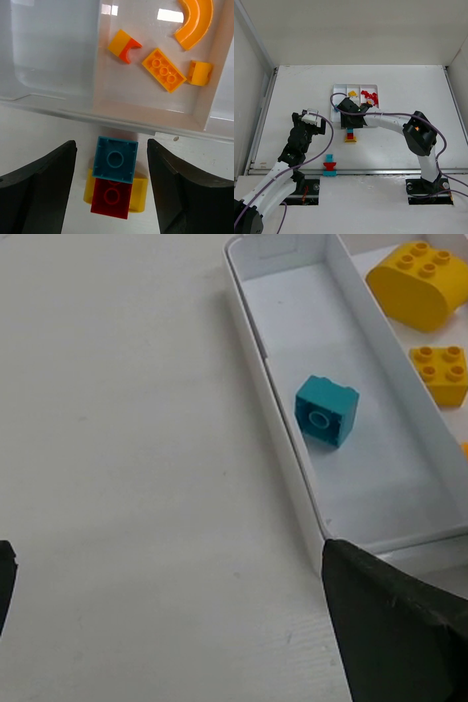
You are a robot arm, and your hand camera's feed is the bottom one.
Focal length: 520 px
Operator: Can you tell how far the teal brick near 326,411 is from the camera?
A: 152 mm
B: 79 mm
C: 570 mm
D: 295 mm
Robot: D: 295 mm
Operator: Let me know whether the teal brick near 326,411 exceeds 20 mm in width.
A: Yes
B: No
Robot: A: Yes
